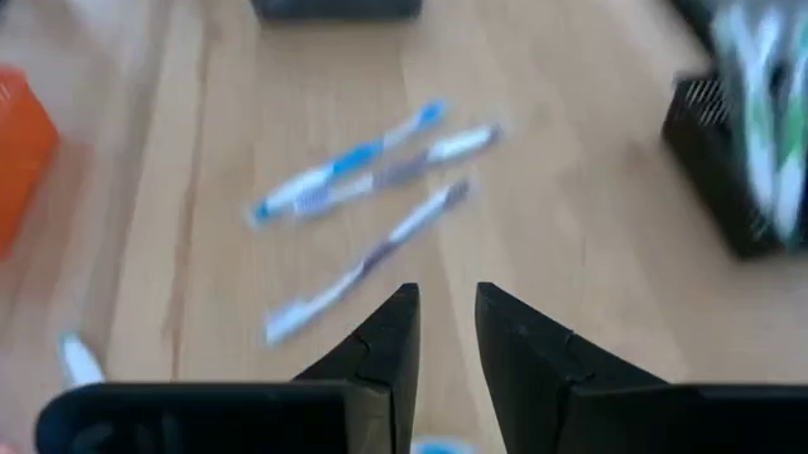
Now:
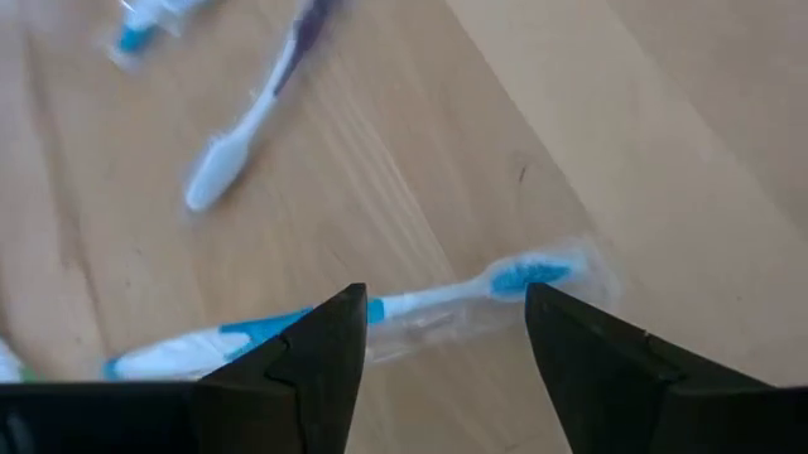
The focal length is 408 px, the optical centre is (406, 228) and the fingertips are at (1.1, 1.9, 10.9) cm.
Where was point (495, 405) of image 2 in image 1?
out of view
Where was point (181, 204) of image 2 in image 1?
[258, 332]
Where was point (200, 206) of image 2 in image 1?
[272, 339]
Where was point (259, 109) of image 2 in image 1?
[327, 298]
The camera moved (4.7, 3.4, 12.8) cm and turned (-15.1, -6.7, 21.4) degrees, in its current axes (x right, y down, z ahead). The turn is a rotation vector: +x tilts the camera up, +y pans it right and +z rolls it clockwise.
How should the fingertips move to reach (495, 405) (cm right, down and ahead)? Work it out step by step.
Same point in image 1: out of view, so can't triangulate
Estimated depth: about 12.7 cm
Right of the camera = (x - centre x) * depth / focal length = (495 - 406) * 12.7 / 408 = 2.8 cm
Down from the camera = (y - centre y) * depth / focal length = (405 - 228) * 12.7 / 408 = 5.5 cm
From the fingertips = (right, down, depth) - fingertips = (2.8, 5.5, 12.7) - (1.1, 1.9, 10.9) = (1.7, 3.6, 1.8) cm
Between the fingers? no
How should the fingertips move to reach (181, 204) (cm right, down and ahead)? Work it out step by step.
Same point in image 1: (258, 332)
Lens distortion: small
With the camera's turn undone = (258, 332) rotated by (15.1, 6.7, -21.4) degrees = (339, 258)
Disparity in x = 339 - 181 = 158 px
Pixels from centre = 339 - 406 = -67 px
Depth = (focal length * move right - pixels from centre * move ahead) / disparity = (408 * 4.7 - (-67) * 12.8) / 158 = (1917.6 - (-857.6)) / 158 = 2775.2 / 158 = 17.6 cm
Right of the camera = (x - centre x) * depth / focal length = (181 - 406) * 17.6 / 408 = -9.7 cm
Down from the camera = (y - centre y) * depth / focal length = (204 - 228) * 17.6 / 408 = -1.0 cm
From the fingertips = (right, down, depth) - fingertips = (-9.7, -1.0, 17.6) - (1.1, 1.9, 10.9) = (-10.8, -2.9, 6.7) cm
Between the fingers? no
